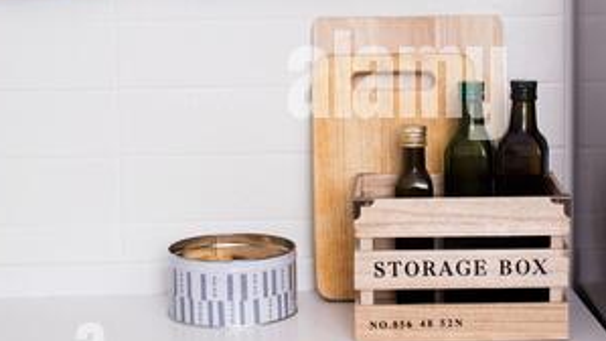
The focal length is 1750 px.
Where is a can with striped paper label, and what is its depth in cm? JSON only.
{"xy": [232, 281], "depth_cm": 217.8}
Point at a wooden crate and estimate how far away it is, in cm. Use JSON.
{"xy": [461, 262], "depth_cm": 209.8}
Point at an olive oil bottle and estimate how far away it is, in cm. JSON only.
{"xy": [523, 167], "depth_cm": 223.4}
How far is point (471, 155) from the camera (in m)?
2.253
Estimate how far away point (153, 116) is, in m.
2.350
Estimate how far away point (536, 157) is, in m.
2.236
